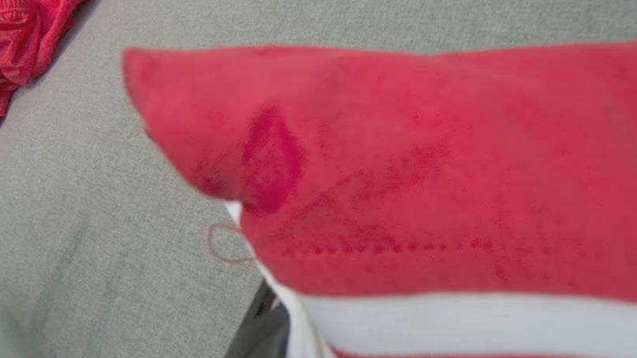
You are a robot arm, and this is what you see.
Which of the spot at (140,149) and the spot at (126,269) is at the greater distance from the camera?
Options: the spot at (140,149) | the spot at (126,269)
the spot at (140,149)
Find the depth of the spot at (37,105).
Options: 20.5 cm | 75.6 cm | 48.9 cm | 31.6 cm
31.6 cm
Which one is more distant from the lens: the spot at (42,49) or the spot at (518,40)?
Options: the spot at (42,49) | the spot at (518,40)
the spot at (42,49)
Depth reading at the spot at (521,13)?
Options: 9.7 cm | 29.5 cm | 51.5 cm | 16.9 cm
16.9 cm
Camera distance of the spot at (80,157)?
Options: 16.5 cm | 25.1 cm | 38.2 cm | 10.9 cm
25.1 cm
